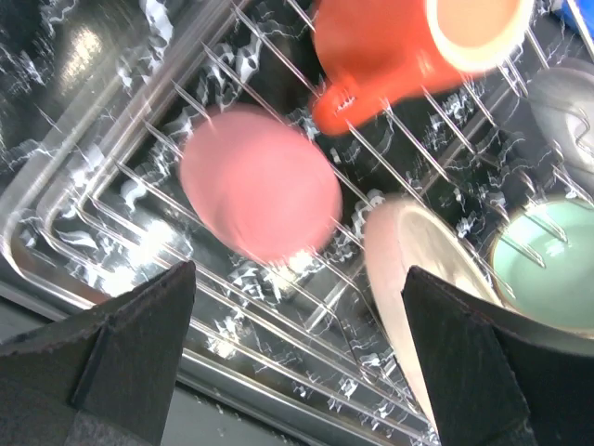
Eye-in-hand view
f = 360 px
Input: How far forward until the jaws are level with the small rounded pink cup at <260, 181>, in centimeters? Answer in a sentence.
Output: In the gripper's forward direction, the gap from the tips to the small rounded pink cup at <260, 181> measures 3 cm.
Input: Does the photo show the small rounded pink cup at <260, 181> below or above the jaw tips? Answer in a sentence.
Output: In the photo, the small rounded pink cup at <260, 181> is above the jaw tips.
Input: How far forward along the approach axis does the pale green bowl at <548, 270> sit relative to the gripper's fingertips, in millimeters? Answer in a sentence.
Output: The remaining forward travel before the fingers are even with the pale green bowl at <548, 270> is 102 mm.
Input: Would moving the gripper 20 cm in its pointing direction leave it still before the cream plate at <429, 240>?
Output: No
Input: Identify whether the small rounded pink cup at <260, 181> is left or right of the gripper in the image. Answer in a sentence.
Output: In this image, the small rounded pink cup at <260, 181> sits on the gripper's left.
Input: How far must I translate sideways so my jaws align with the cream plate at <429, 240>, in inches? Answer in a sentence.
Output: Measured sideways from the fingers, the position of the cream plate at <429, 240> is 4 in right.
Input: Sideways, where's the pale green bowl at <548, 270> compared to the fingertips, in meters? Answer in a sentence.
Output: The off-center distance of the pale green bowl at <548, 270> from the gripper centerline is 0.23 m right.
